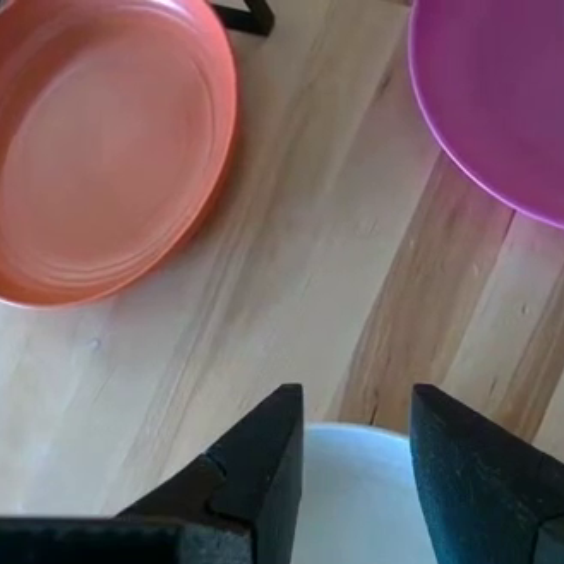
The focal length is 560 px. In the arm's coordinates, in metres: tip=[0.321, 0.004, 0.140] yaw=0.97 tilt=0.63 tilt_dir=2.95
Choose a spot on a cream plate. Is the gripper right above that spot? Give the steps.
Cream plate: pixel (352, 513)
Going straight down, the gripper lands at: (430, 425)
Offset right in the picture ≈ -0.036 m
Offset up in the picture ≈ -0.038 m
Picture right, in the arm's axes = (cos(yaw), sin(yaw)) = (cos(0.97), sin(0.97)) = (0.565, 0.825)
Picture up, in the arm's axes = (-sin(yaw), cos(yaw)) = (-0.825, 0.565)
Move = offset right * picture right + offset up * picture up = -0.036 * (0.565, 0.825) + (-0.038) * (-0.825, 0.565) = (0.011, -0.051) m
New position = tip + move = (0.321, 0.004) + (0.011, -0.051) = (0.332, -0.047) m
Distance to move = sqrt(0.011^2 + (-0.051)^2) = 0.052 m
Lined up (within 0.02 m)? 0.052 >= 0.02, so no
